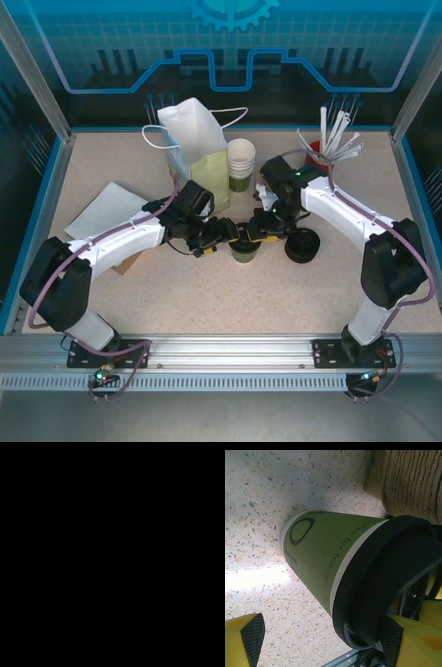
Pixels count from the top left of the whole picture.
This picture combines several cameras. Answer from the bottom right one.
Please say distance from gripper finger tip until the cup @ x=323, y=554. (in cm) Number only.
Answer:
4
